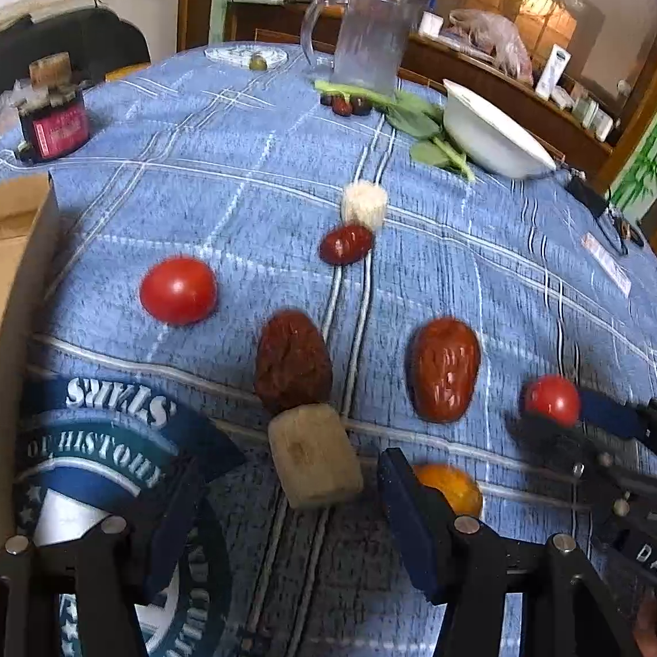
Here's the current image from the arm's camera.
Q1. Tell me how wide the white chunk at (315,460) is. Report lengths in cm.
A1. 2.5 centimeters

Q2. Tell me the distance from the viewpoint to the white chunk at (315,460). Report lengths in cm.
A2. 10.5 centimeters

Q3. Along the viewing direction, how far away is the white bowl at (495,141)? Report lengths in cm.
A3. 24.6 centimeters

